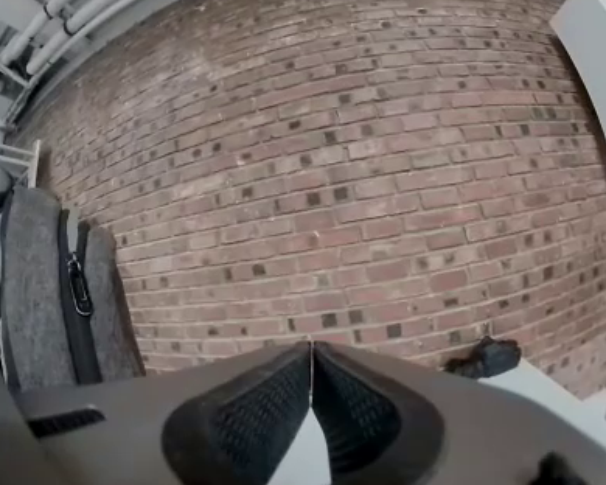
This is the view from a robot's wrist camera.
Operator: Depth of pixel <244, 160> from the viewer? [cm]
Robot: I'd say 69.9 cm.
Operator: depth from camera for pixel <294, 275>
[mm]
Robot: It's roughly 673 mm from the lens.
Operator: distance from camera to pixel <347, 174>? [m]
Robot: About 0.643 m.
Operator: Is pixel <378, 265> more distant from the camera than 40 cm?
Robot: Yes
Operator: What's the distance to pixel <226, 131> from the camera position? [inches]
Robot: It's about 28.0 in away.
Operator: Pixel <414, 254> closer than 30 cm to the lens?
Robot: No
